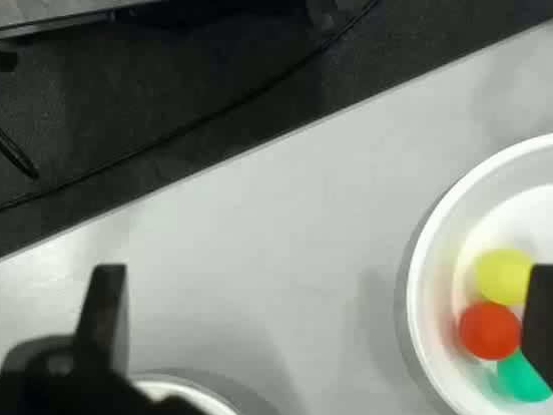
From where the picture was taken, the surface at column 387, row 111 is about 0.52 m away.
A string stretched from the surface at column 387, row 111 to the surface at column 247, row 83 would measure 0.77 m.
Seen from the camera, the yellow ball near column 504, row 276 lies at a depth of 0.51 m.
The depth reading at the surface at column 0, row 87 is 1.24 m.
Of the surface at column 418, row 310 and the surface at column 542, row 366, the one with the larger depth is the surface at column 418, row 310.
